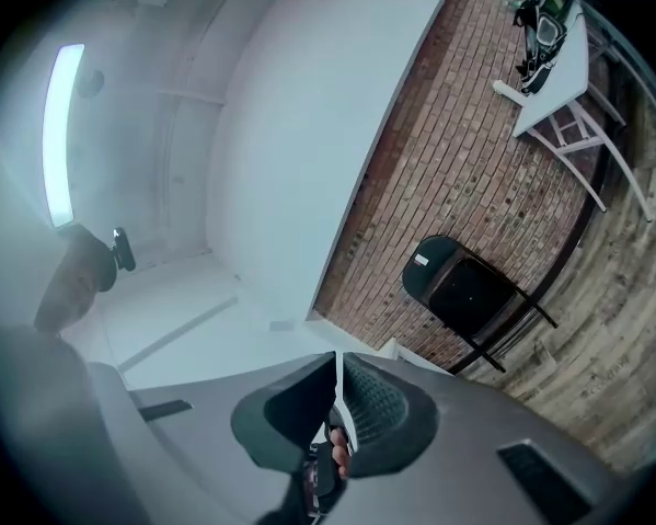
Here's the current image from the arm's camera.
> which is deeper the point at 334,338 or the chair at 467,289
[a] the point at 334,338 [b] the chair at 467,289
a
